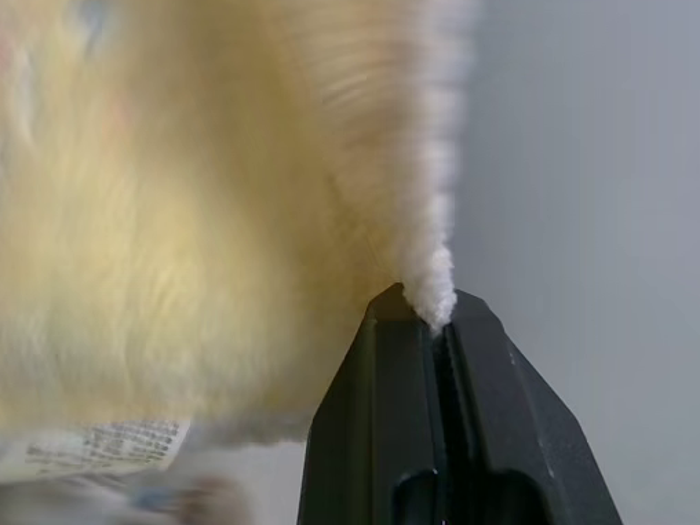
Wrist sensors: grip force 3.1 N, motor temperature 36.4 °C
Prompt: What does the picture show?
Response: A black gripper pinches the edge of a fluffy, pale yellow cloth against a plain grey background.

Prompt: Length of the straight line joining the white care label @ [84, 448] and point [3, 266]?
Response: Approx. 0.039 meters.

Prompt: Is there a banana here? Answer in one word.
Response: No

Prompt: Guess how far the white care label @ [84, 448] is from the lens.
Response: Approx. 0.109 meters.

Prompt: Distance of point [471, 459] from the lens?
Response: Approx. 0.063 meters.

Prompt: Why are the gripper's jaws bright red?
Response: The jaws are black, not red.

Prompt: Tell me the distance from the viewpoint to point [192, 200].
Response: Approx. 0.103 meters.

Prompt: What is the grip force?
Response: 3.1 N

